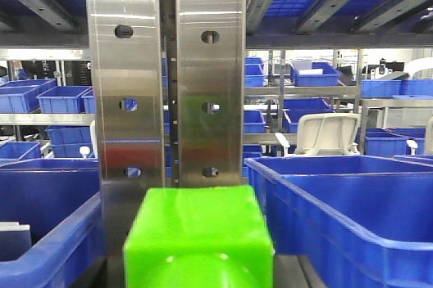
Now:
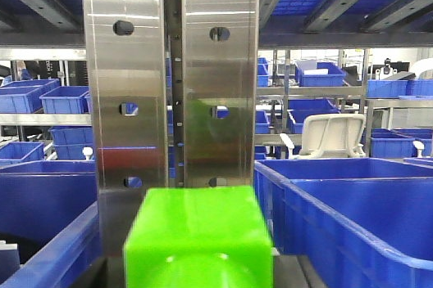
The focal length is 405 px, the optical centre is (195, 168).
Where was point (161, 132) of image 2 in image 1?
[158, 128]
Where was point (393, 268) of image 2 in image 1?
[369, 250]
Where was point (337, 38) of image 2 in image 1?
[328, 38]
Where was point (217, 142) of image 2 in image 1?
[209, 136]
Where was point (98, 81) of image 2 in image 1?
[101, 80]
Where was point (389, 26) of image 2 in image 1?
[379, 27]
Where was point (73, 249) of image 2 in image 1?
[78, 232]
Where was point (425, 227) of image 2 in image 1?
[411, 220]
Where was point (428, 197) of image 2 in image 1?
[414, 191]
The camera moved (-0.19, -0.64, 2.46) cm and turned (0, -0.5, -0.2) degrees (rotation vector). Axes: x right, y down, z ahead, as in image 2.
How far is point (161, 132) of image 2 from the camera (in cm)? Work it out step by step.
In image 1: (158, 128)
Lens distortion: small
With the camera's turn undone = (158, 128) rotated by (0, 0.5, 0.2) degrees = (162, 128)
Parallax in y = 128 - 132 = -4 px, too small to triangulate
Depth by eye ≈ 25.2 cm
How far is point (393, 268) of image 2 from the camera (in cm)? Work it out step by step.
In image 1: (369, 250)
Lens distortion: small
With the camera's turn undone = (369, 250) rotated by (0, 0.5, 0.2) degrees = (373, 251)
Parallax in x = 373 - 393 = -20 px
Pixels from centre = 373 - 195 = 178 px
Depth = (focal length · move right - pixels from centre · move ahead) / parallax = (405 · (-0.19) - 178 · 2.46) / (-20) = (-76.95 - 437.88) / (-20) = -514.83 / (-20) = 25.7 cm
